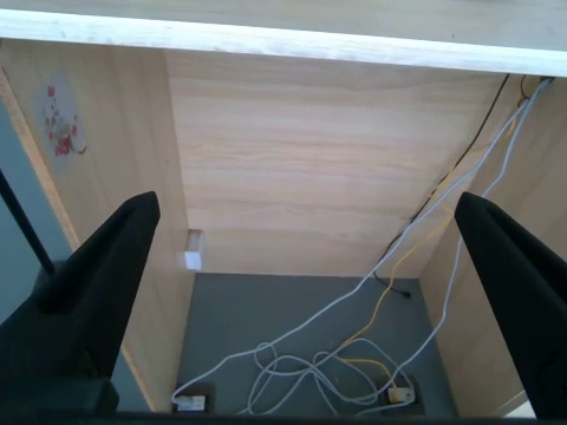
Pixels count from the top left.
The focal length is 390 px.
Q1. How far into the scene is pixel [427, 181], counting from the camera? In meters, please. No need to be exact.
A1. 1.03 m

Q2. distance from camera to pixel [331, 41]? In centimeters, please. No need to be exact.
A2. 24 cm

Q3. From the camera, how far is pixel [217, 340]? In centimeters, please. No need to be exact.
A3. 113 cm

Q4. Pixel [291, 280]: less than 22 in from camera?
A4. nope

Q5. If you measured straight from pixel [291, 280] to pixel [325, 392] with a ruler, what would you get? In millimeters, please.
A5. 356 mm

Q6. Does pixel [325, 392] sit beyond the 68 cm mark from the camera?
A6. yep

